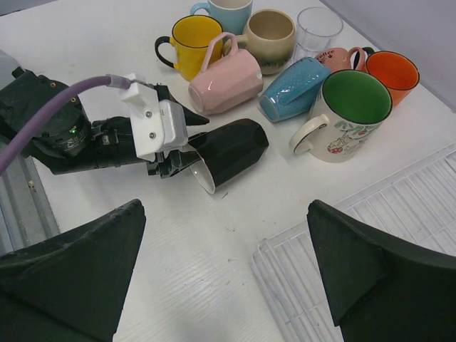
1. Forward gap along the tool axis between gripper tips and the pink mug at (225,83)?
12.2 inches.
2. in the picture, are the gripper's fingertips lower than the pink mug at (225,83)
Yes.
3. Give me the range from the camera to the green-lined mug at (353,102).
17.3 inches.
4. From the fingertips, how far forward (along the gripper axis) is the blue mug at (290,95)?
11.6 inches.
